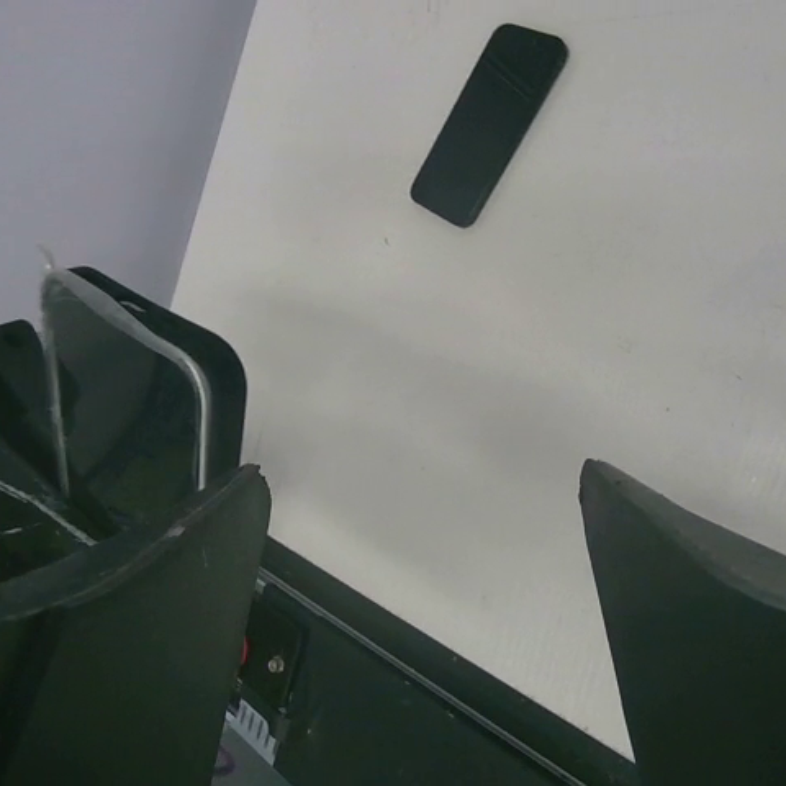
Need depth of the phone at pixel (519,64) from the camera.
Approximately 463 mm.
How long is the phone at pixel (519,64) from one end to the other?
148 mm end to end.
